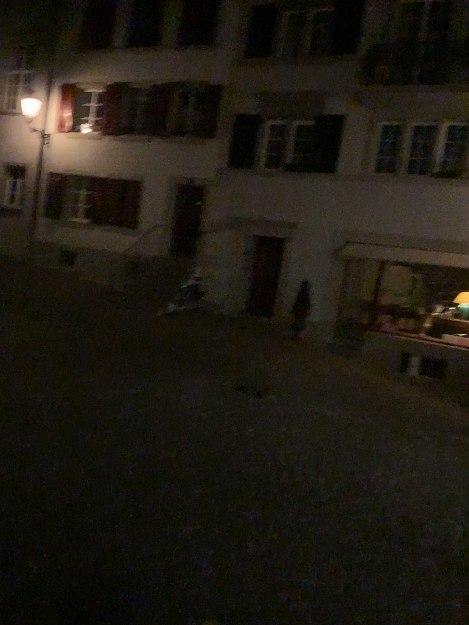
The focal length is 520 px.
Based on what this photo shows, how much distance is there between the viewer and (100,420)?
465 centimetres

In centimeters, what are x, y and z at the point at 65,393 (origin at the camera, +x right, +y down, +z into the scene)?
(-160, 83, 497)

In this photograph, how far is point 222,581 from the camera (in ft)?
9.07

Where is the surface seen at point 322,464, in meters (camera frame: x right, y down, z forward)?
(0.84, 1.50, 4.92)

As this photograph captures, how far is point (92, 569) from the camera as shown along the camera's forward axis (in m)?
2.57

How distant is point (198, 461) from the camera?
14.1 ft

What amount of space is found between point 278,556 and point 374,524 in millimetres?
1101

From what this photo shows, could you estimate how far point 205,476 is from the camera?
405 centimetres

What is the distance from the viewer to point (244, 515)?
11.6 feet

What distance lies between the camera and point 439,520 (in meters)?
4.28

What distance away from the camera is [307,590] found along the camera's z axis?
2.84 metres

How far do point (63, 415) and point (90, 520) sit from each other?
1.63 metres

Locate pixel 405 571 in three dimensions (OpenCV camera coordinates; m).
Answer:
(1.08, 1.67, 3.28)

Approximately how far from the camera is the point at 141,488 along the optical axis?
3598 millimetres
